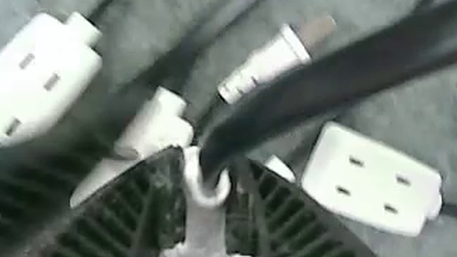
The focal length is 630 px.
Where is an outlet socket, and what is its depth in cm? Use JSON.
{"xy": [30, 77], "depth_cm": 23.2}
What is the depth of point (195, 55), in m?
0.26
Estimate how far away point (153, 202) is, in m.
0.12
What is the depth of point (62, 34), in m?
0.24
